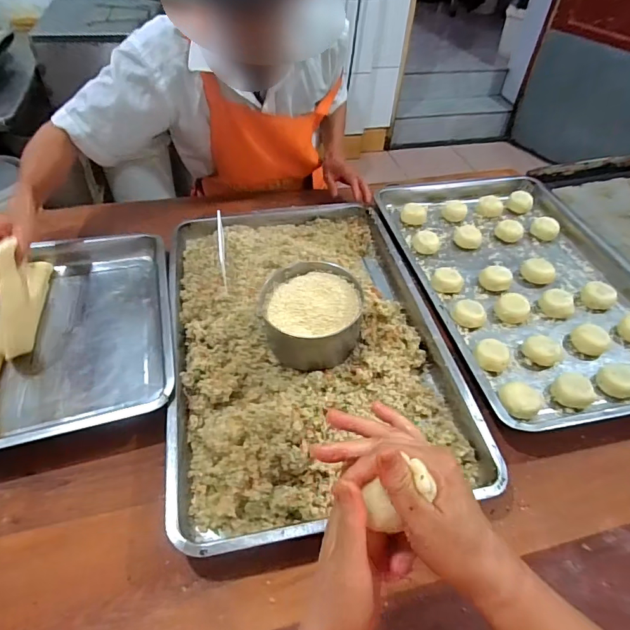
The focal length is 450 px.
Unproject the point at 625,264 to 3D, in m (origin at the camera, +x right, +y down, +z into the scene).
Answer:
(0.578, -0.094, 0.831)

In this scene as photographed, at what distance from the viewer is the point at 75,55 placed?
4.755 feet

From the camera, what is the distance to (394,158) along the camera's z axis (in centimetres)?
267.1

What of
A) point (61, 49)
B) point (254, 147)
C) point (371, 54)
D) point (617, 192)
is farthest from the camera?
point (371, 54)

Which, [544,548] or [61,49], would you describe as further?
[61,49]

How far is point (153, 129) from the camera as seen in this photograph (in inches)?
31.90

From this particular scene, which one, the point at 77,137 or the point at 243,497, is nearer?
the point at 243,497

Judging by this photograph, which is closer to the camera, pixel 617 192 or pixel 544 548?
pixel 544 548

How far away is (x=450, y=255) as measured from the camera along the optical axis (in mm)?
895

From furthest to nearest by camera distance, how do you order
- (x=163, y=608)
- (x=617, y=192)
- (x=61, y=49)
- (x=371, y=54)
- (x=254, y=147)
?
1. (x=371, y=54)
2. (x=61, y=49)
3. (x=617, y=192)
4. (x=254, y=147)
5. (x=163, y=608)

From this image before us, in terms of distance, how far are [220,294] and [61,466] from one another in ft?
1.013

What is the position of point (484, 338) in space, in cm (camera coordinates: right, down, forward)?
(27.5, 3.9, 72.5)

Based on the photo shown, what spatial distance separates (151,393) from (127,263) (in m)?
0.306

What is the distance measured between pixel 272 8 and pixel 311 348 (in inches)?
20.65

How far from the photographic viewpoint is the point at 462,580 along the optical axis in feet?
0.963

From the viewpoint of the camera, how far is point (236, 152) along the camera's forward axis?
2.993ft

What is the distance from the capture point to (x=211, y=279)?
715 mm

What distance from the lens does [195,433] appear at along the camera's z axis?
573mm

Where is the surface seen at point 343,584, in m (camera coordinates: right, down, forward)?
(0.019, 0.177, 0.293)

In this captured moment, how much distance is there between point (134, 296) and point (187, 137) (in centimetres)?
33.0

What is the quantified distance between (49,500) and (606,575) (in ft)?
2.142

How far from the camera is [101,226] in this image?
90.3cm

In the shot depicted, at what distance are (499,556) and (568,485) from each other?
1.139 ft
